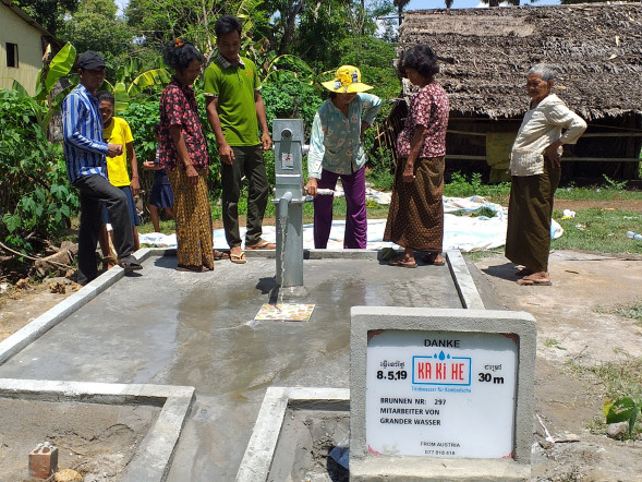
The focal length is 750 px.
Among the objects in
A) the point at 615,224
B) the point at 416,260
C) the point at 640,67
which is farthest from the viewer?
the point at 640,67

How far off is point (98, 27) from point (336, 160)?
1090 inches

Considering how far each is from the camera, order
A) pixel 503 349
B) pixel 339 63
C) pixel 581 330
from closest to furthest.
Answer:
pixel 503 349 → pixel 581 330 → pixel 339 63

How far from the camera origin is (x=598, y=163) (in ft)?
53.5

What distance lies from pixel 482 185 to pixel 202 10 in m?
7.01

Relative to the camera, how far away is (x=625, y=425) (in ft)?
11.7

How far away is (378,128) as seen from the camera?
16771 millimetres

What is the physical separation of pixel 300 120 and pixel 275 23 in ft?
58.1

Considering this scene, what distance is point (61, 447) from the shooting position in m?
3.32

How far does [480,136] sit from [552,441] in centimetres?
1297

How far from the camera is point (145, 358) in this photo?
426 cm

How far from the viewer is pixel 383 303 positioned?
17.1 ft

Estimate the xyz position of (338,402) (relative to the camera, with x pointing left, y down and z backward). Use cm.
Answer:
(-8, 77, -356)

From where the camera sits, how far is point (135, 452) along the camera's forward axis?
325cm

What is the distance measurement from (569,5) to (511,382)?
53.3 ft

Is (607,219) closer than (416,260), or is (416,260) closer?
(416,260)

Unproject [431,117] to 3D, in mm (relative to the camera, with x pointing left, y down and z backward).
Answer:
(-862, -971, -5923)

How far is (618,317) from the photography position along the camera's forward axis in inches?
226

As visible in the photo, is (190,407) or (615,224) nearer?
(190,407)

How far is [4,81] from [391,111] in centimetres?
1005

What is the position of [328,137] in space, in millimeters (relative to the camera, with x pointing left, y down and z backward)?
(-64, -877, -6400)

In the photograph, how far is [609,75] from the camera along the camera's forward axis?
49.5ft

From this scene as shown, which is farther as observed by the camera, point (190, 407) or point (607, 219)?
point (607, 219)
